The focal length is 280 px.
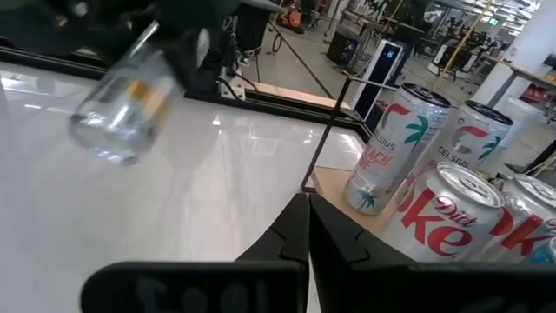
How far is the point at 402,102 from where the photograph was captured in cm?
28.3

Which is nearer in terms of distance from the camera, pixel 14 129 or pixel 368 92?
pixel 14 129

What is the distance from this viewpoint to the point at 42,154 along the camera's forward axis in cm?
33.2

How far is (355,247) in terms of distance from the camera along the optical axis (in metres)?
0.065

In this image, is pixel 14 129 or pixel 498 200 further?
pixel 14 129

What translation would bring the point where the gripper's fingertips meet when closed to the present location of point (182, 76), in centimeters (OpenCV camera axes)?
(-8.5, -7.9, 10.0)

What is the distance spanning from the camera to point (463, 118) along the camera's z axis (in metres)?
0.315

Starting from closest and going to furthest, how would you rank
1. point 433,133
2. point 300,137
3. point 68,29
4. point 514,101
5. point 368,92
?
point 68,29
point 433,133
point 300,137
point 368,92
point 514,101

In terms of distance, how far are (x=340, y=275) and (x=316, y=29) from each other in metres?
4.940

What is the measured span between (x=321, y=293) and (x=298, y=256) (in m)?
0.031

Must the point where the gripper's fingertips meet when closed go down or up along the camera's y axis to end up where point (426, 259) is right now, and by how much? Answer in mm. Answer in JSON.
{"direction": "down", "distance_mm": 67}

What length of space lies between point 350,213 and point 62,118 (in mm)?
418

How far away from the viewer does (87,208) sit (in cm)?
29.3

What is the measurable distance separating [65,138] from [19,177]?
8.1cm

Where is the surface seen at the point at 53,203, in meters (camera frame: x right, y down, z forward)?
(-0.235, 0.048, 0.285)

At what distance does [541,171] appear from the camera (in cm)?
265.0

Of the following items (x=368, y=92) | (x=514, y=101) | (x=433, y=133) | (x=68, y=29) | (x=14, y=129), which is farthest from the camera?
(x=514, y=101)

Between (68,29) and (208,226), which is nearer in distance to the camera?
(68,29)

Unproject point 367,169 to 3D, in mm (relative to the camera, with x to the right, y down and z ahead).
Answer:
(99, 15, 330)

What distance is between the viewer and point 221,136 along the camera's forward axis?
1.589 feet

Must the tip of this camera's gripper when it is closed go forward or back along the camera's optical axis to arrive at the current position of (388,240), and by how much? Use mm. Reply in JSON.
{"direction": "forward", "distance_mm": 150}

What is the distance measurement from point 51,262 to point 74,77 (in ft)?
1.246

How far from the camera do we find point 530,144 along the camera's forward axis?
3407 millimetres

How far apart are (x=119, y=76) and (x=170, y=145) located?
0.248 metres

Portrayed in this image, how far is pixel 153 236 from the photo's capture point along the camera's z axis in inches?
11.48

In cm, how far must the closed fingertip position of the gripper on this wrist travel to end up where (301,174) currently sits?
36.1

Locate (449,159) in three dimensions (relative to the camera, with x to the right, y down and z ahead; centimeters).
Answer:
(19.8, 0.2, 33.1)
